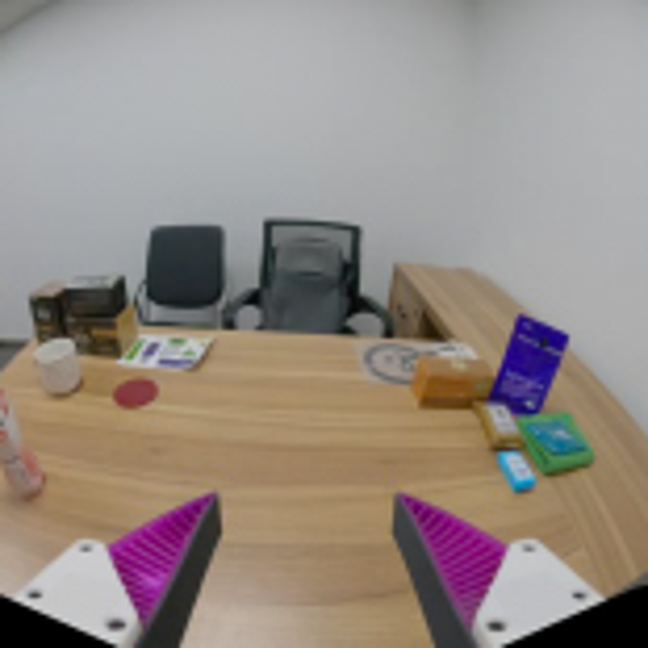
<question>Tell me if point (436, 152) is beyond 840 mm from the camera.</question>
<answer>Yes</answer>
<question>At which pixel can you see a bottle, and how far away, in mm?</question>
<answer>(6, 441), 310 mm</answer>
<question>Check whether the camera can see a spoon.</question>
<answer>No</answer>
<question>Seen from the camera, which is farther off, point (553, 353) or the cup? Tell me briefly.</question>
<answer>Point (553, 353) is the farther one.</answer>
